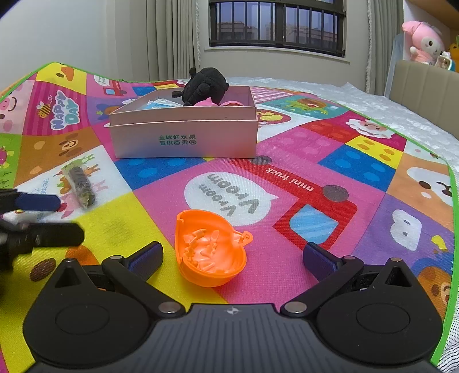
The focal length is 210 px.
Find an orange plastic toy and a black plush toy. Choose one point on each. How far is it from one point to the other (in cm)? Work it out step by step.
Orange plastic toy: pixel (209, 248), depth ≈ 11.3 cm
Black plush toy: pixel (208, 83), depth ≈ 31.4 cm
Difference in the image plane ≈ 21.0 cm
Depth difference = 31.4 - 11.3 = 20.1 cm
Distance = √(difference in the image plane² + depth difference²) = √(21.0² + 20.1²) = 29.1 cm
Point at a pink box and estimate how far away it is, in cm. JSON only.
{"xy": [185, 131], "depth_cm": 24.7}
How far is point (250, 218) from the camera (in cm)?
17.2
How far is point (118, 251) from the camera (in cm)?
14.1
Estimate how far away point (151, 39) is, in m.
1.58
